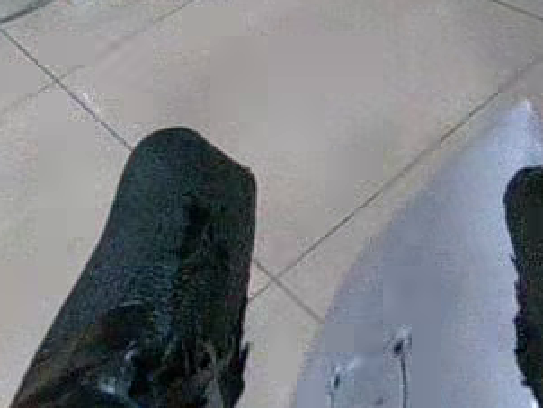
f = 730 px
The spot at 150,155 vs the spot at 428,202, which is nearer the lens? The spot at 150,155
The spot at 17,53 vs the spot at 135,171, which is nearer the lens? The spot at 135,171
The spot at 166,220 vs the spot at 387,124, which is nearer the lens? The spot at 166,220
